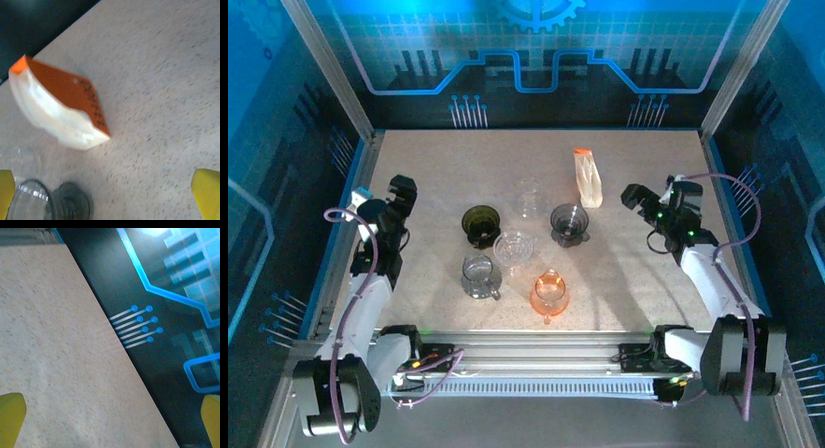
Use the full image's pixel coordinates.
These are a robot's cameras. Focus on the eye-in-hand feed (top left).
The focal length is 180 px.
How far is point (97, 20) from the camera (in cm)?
39.9
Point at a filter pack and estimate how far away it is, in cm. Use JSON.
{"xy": [60, 107], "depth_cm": 23.7}
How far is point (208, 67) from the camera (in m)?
0.231
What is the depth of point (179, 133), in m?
0.228
